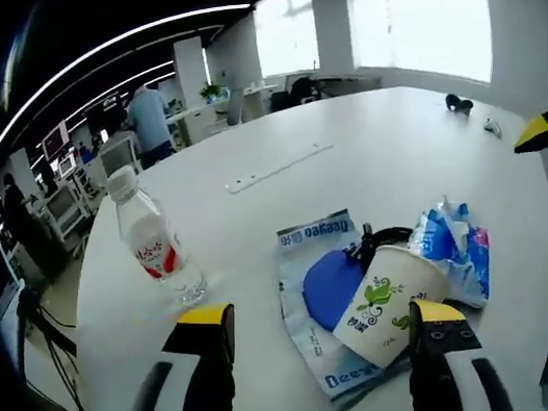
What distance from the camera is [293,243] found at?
0.892 ft

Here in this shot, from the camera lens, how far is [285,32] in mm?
2967

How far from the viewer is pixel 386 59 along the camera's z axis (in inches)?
75.66

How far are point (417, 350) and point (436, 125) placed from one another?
798 millimetres

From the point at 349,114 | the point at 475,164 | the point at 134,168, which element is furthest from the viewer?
the point at 134,168

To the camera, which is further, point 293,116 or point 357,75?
point 357,75

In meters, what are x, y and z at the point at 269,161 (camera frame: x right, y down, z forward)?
(-0.012, -0.108, 0.543)

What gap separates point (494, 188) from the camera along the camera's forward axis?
0.868 feet

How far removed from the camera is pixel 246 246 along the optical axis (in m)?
0.314

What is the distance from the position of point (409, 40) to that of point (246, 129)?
2229 millimetres

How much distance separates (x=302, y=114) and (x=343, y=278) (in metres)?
0.853

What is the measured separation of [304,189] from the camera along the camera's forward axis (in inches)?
15.77

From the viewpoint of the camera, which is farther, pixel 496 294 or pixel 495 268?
pixel 495 268

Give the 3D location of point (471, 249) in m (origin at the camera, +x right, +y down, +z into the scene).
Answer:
(0.229, 0.051, 0.177)

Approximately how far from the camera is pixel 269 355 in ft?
0.585

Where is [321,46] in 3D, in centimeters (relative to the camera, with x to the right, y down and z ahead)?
(56.4, -229.8, 250.9)

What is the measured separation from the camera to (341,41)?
2226mm

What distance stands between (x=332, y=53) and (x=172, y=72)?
468.1 centimetres

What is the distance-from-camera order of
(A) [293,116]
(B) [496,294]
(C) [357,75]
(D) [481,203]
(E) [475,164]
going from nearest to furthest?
(B) [496,294]
(D) [481,203]
(E) [475,164]
(A) [293,116]
(C) [357,75]

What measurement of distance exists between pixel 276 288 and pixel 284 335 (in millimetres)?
61

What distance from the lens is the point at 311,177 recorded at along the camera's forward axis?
0.431m

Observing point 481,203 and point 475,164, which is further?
point 475,164

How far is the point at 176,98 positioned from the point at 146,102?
3.910 meters
